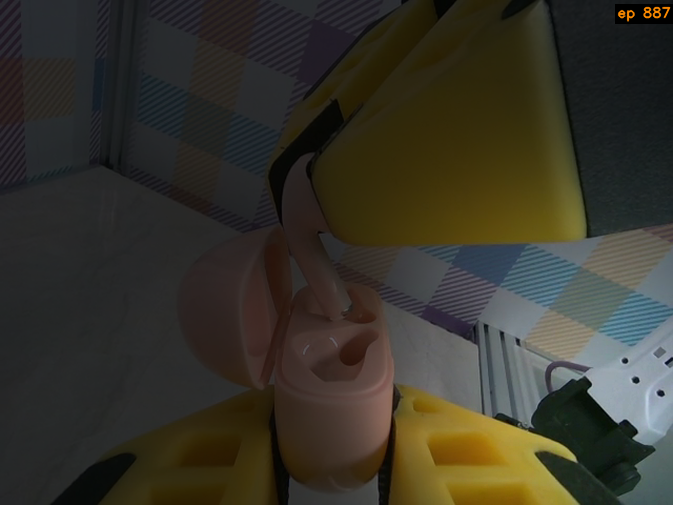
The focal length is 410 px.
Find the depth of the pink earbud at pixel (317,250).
3 in
